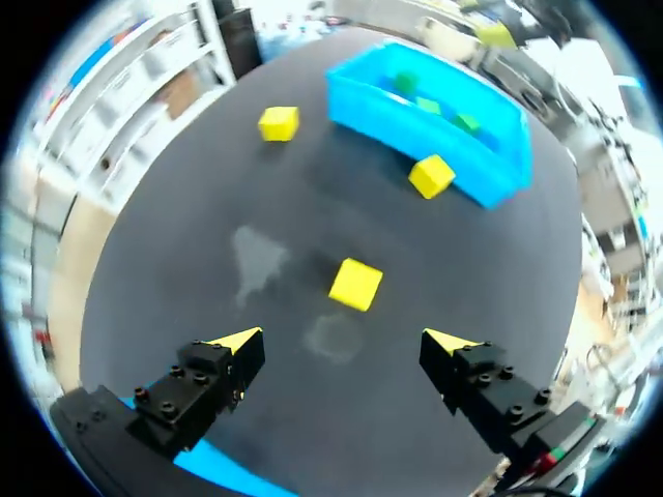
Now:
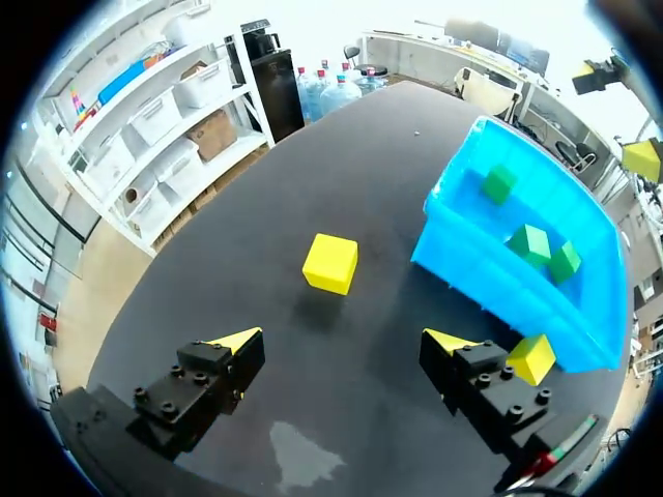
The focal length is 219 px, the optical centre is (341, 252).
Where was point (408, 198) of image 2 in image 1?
hidden
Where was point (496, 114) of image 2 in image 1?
[460, 60]
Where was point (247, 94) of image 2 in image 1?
[210, 53]
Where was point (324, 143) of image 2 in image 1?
[279, 71]
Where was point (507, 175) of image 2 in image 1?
[410, 75]
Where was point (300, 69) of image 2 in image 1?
[263, 24]
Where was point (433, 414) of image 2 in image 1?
[356, 210]
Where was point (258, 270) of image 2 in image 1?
[233, 141]
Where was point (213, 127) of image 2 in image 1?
[179, 86]
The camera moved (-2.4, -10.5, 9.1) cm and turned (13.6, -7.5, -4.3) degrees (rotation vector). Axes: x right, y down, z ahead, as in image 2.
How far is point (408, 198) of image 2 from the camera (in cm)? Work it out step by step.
In image 1: hidden, so can't triangulate
Depth by eye ≈ 20.3 cm
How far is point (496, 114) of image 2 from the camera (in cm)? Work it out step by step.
In image 1: (460, 60)
Lens distortion: too large to triangulate
Depth by eye ≈ 103.6 cm
